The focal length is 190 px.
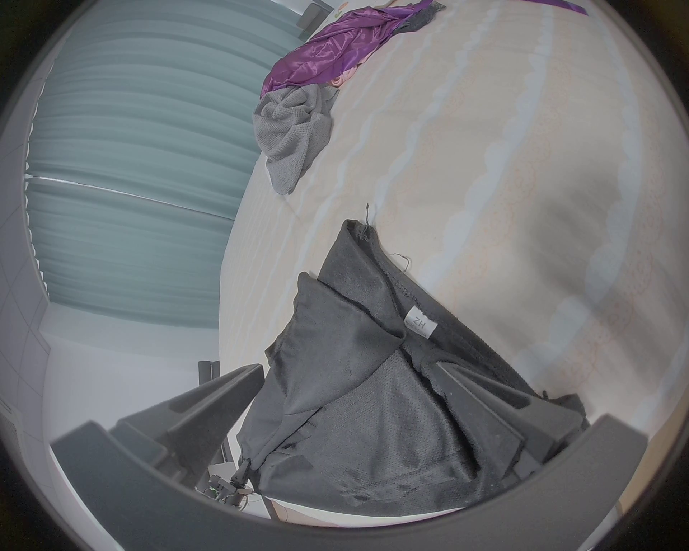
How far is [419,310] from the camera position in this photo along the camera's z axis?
0.362ft

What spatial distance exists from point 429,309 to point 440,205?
68 millimetres

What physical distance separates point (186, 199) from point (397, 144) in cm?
171.5

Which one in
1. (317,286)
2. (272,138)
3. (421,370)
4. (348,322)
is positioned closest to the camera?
(421,370)

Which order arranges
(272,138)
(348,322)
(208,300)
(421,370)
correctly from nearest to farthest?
(421,370), (348,322), (272,138), (208,300)

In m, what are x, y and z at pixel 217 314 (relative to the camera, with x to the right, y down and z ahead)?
(-1.602, 0.489, 2.043)

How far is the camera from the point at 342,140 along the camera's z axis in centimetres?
21.5

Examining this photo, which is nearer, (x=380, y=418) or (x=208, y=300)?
(x=380, y=418)

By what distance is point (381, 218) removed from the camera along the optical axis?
147 mm

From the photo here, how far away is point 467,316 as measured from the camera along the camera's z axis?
0.296ft

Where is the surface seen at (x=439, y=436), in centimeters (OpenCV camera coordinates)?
(5.2, 8.7, 7.4)

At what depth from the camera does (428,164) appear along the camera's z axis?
11.8cm

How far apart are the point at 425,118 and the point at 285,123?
0.752 feet

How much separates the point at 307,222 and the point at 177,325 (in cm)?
273.2

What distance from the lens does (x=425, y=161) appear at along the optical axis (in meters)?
0.120

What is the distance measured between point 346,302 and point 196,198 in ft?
5.564

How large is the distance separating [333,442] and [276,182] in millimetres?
392

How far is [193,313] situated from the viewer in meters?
1.861

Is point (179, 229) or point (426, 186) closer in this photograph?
point (426, 186)

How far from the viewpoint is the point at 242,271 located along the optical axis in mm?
536

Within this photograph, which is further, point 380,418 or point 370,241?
point 370,241

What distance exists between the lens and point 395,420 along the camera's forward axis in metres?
0.094

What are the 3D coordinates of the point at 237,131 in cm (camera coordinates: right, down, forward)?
(-76.7, -103.9, 100.8)
